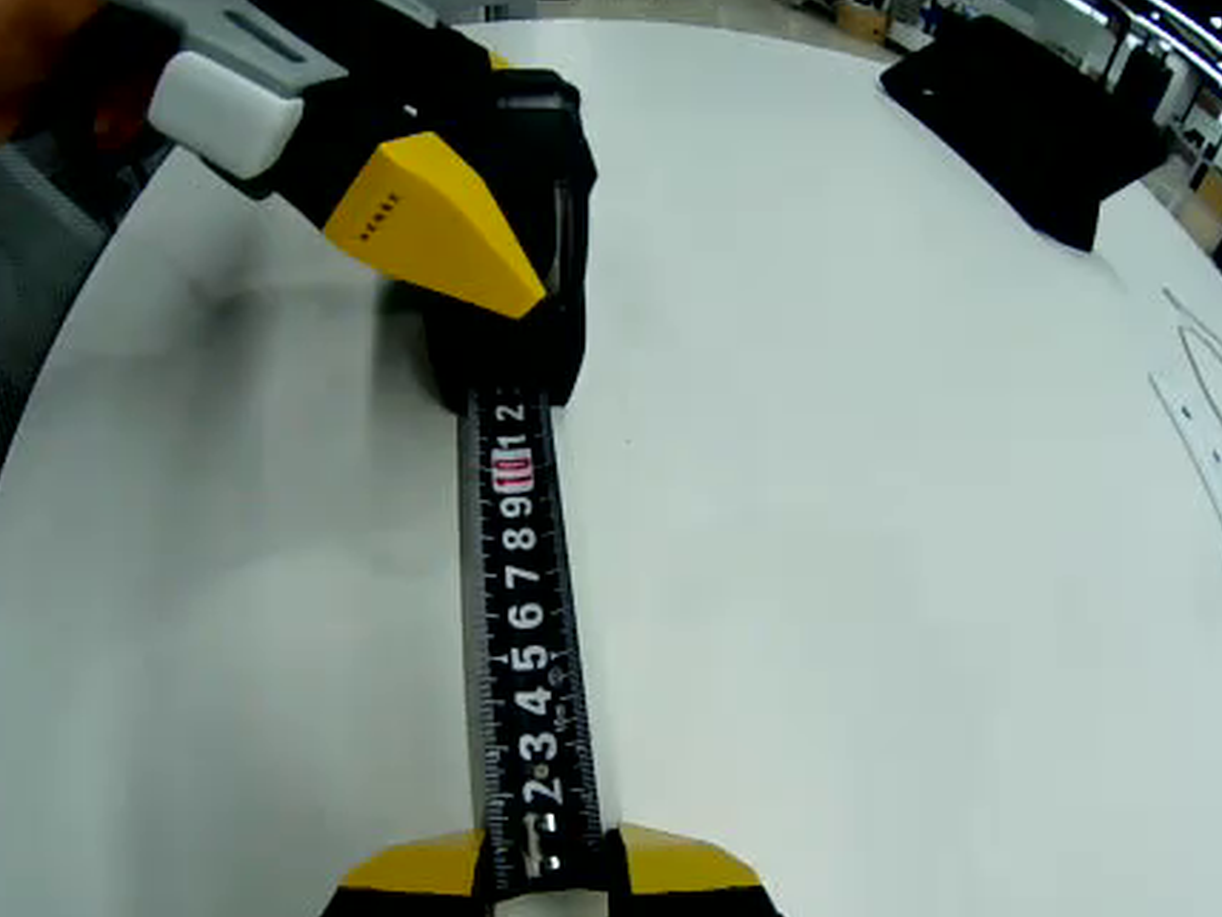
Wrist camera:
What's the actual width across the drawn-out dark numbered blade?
2.1 cm
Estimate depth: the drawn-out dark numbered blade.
11.2 cm
